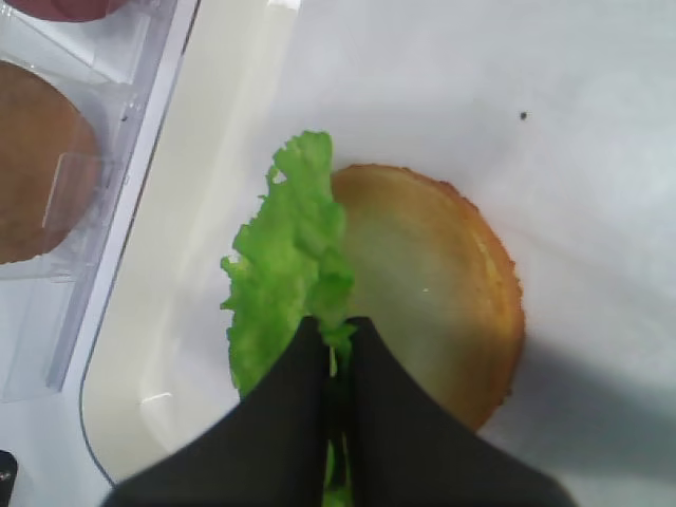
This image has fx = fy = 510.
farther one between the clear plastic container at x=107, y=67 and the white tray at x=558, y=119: clear plastic container
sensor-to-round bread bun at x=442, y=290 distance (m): 0.145
